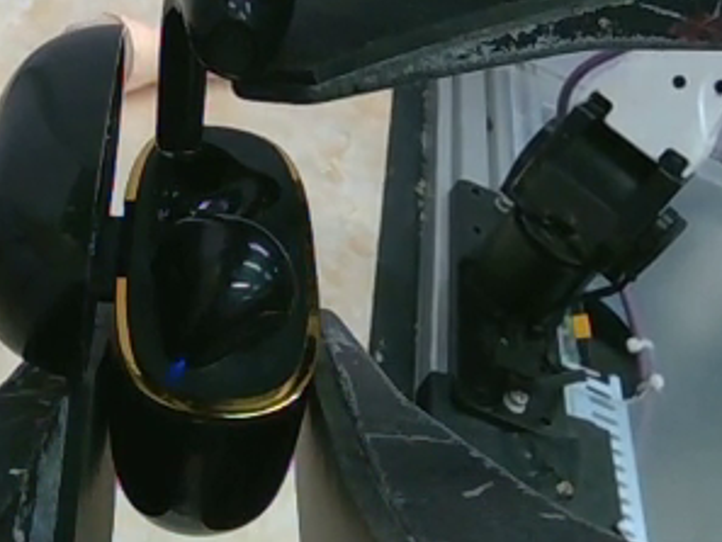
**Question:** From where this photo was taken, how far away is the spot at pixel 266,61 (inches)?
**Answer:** Looks like 4.8 in.

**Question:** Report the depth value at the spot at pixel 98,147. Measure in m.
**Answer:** About 0.109 m from the camera.

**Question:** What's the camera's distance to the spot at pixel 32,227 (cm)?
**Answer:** Somewhere near 10.3 cm.

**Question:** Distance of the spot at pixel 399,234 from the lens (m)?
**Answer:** The depth is 0.683 m.

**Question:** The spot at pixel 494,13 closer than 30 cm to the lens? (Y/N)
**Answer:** Y.

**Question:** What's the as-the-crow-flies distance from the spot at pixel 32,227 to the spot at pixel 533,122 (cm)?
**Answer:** About 77.1 cm.

